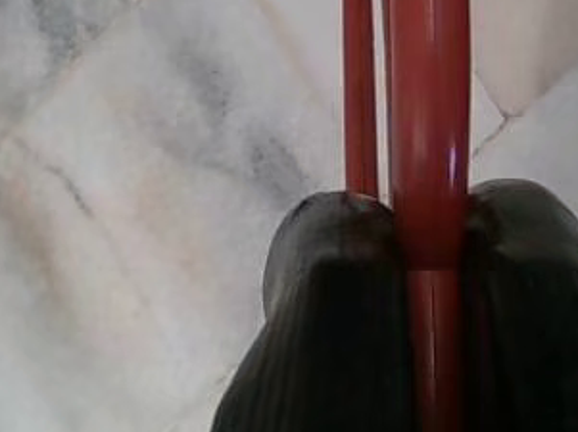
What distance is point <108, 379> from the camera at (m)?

0.670

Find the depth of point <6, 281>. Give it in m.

0.681

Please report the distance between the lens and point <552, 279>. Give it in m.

0.067

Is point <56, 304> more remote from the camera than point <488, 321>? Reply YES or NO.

YES.

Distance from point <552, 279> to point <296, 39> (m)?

0.585

